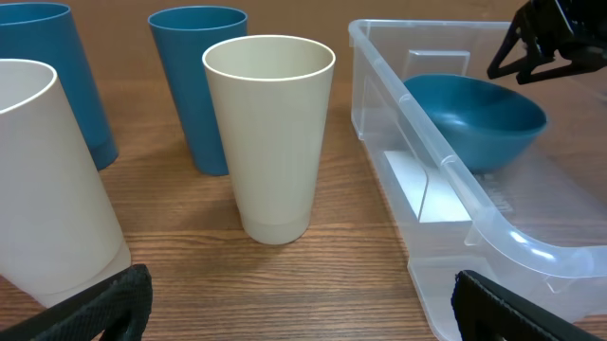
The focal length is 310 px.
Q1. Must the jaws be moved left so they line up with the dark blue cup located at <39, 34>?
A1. Yes

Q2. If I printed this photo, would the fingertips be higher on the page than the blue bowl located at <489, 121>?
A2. No

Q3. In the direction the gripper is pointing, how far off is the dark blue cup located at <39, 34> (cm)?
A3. 21.3 cm

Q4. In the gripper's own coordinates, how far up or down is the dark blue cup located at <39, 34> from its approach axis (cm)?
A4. 6.3 cm up

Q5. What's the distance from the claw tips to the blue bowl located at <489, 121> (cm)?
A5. 40.6 cm

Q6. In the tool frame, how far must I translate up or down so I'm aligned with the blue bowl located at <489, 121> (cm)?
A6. 4.6 cm down

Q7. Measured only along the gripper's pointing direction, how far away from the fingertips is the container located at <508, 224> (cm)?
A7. 4.9 cm

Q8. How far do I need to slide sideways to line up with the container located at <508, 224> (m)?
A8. 0.098 m right

